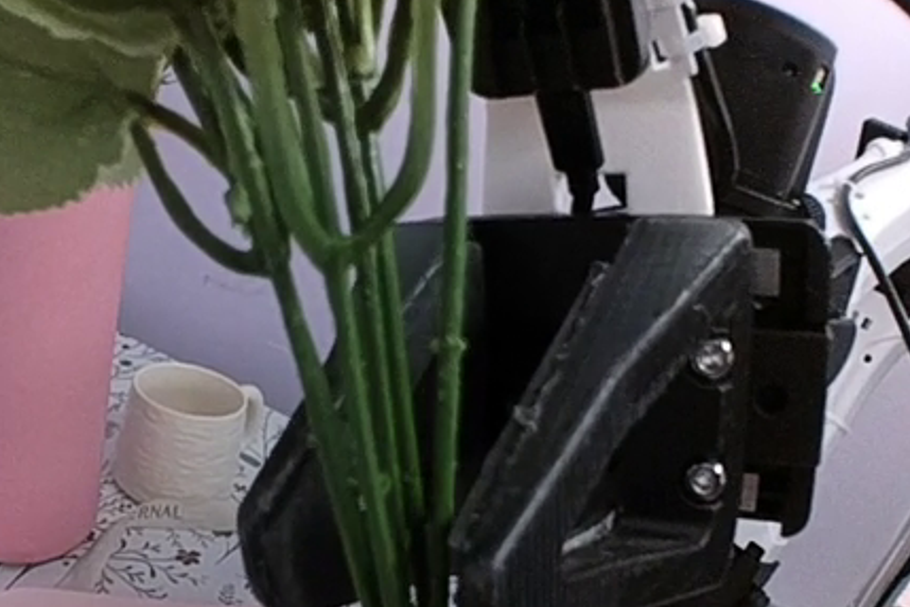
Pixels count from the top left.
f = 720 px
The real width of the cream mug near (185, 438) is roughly 9.2 centimeters.
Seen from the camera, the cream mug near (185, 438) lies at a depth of 50.1 centimeters.
